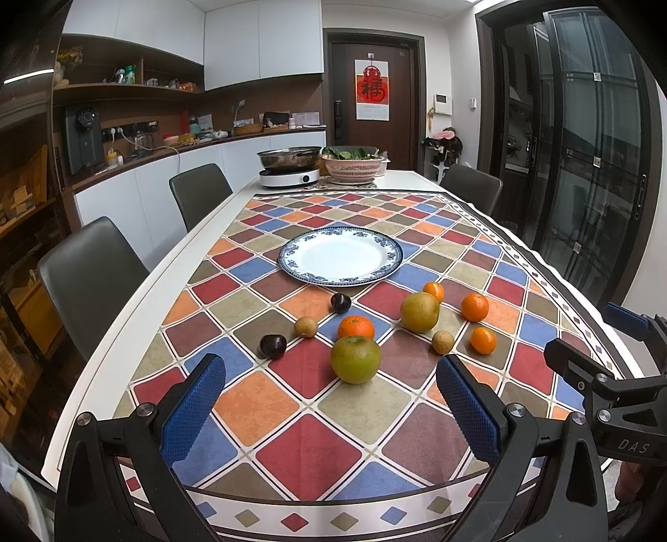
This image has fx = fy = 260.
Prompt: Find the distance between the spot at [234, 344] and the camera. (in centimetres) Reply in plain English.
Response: The camera is separated from the spot at [234, 344] by 29.2 centimetres.

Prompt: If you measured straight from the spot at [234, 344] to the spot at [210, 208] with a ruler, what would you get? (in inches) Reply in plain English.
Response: Measured in 3D, the distance from the spot at [234, 344] to the spot at [210, 208] is 34.2 inches.

